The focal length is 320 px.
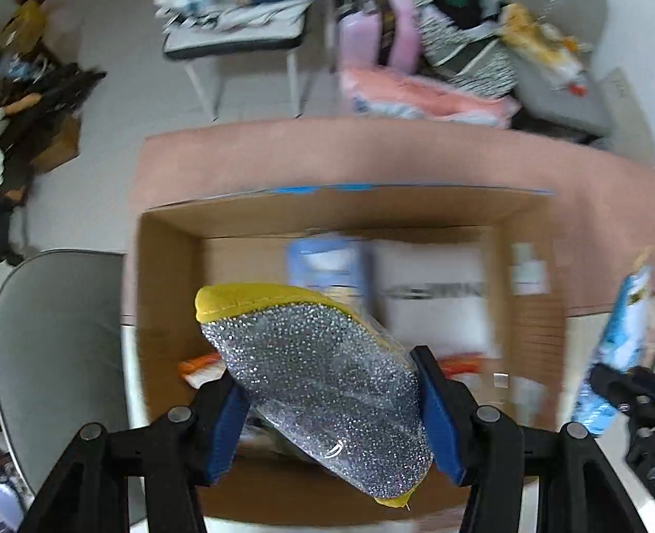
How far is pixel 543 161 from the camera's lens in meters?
0.341

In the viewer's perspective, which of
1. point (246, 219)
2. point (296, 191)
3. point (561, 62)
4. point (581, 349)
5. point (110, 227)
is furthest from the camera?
point (110, 227)

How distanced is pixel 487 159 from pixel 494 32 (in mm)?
762

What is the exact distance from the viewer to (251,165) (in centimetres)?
34.4

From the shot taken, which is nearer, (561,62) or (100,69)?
(561,62)

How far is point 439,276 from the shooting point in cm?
26.2

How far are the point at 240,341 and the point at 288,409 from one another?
0.091 ft

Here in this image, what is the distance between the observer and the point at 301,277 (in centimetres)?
28.6

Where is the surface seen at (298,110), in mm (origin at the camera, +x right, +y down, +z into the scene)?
(-113, -591, 1107)

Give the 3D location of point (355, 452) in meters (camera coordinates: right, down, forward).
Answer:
(0.009, 0.063, 0.095)

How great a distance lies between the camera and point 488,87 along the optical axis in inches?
29.44

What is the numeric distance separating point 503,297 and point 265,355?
0.975ft

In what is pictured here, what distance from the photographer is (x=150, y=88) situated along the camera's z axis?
1176mm

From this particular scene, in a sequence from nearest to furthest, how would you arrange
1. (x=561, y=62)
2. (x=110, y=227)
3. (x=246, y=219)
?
(x=246, y=219) → (x=561, y=62) → (x=110, y=227)

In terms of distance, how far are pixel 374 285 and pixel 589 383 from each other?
19.7cm

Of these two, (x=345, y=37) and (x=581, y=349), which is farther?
(x=345, y=37)

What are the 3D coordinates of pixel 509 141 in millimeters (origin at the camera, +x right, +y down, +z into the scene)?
(237, -163, 344)

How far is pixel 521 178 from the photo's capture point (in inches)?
13.32

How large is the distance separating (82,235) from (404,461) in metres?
1.508

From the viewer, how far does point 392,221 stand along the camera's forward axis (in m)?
0.296

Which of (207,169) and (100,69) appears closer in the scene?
(207,169)

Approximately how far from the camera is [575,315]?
1.045 ft

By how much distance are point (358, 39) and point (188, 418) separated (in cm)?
91.6
